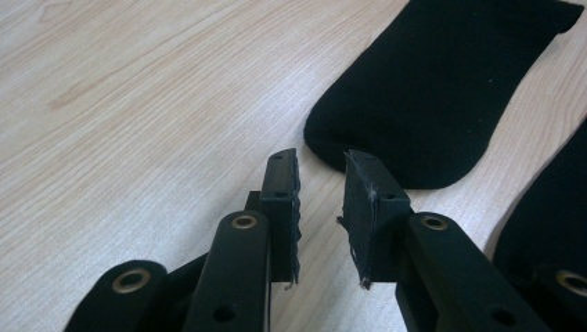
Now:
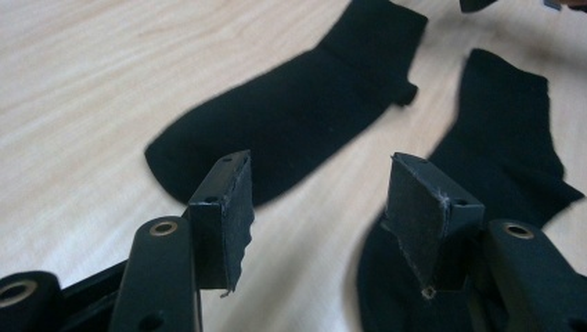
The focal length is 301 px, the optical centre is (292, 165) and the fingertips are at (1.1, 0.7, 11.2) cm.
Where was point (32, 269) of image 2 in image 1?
[144, 257]
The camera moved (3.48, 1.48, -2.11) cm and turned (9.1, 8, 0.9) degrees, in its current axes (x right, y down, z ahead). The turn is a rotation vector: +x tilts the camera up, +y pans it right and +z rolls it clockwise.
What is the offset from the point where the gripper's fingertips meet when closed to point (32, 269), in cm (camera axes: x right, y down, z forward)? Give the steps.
Same point in image 1: (144, 257)
Lens distortion: small
With the camera's turn undone = (144, 257) rotated by (-9.1, -8, -0.9) degrees = (77, 327)
Disparity in y = 327 - 269 = 58 px
Pixels from centre = 327 - 165 = 162 px
Depth = (focal length * move down - pixels from centre * move ahead) / disparity = (301 * 1.48 - 162 * (-2.11)) / 58 = (445.48 - (-341.82)) / 58 = 787.3 / 58 = 13.6 cm
Right of the camera ≈ -11.9 cm
Down from the camera ≈ 4.7 cm
Offset = (right, down, depth) - fingertips = (-11.9, 4.7, 13.6) - (1.1, 0.7, 11.2) = (-13.0, 4.0, 2.4) cm
Between the fingers? no
